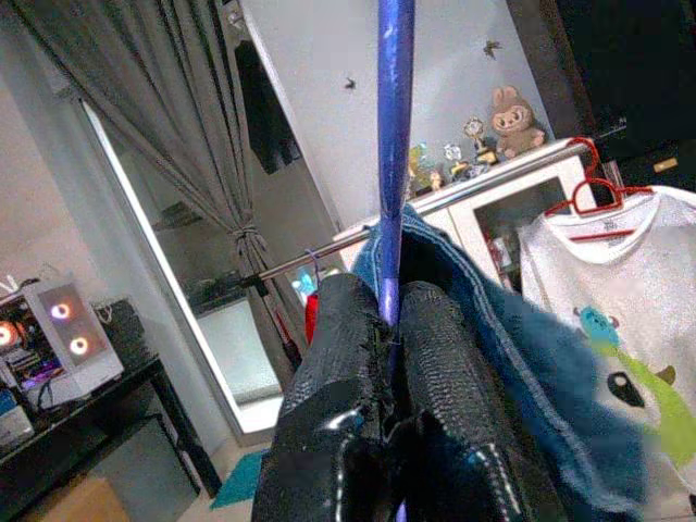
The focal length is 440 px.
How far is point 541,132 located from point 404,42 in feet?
4.826

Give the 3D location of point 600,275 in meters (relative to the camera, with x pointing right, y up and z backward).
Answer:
(0.448, -0.038, -0.771)

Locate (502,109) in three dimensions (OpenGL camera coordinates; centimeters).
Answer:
(49.6, 46.5, -139.6)

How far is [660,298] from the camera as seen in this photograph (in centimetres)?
71.3

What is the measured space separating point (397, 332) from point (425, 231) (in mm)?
33

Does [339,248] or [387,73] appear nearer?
[387,73]

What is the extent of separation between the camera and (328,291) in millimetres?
87

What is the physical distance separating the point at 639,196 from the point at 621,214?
1.61 inches

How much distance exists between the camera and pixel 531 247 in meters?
0.858

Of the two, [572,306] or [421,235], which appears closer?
[421,235]

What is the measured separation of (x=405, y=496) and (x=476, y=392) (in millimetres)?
18

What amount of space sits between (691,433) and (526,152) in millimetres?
889

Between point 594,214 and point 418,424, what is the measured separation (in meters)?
0.813

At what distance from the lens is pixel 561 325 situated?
0.351ft

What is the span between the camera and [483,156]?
141.8 cm

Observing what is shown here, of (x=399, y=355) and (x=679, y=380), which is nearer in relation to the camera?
(x=399, y=355)

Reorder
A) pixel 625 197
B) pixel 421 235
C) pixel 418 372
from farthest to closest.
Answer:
pixel 625 197 → pixel 421 235 → pixel 418 372

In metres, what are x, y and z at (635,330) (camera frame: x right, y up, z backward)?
(0.498, -0.131, -0.751)

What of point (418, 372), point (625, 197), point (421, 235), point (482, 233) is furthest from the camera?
point (482, 233)

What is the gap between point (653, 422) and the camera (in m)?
0.781

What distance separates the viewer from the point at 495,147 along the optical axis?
4.712 feet

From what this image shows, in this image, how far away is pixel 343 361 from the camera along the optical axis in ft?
0.211

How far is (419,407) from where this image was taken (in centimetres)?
6.1
